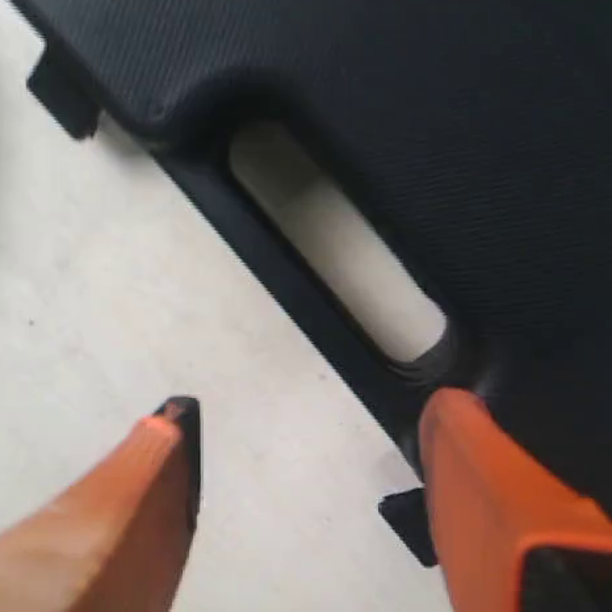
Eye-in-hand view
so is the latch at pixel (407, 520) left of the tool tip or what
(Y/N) N
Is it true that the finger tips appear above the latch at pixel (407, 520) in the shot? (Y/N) Y
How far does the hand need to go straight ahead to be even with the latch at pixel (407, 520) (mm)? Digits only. 64
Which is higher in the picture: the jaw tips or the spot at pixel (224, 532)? the jaw tips
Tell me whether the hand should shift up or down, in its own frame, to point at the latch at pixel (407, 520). down
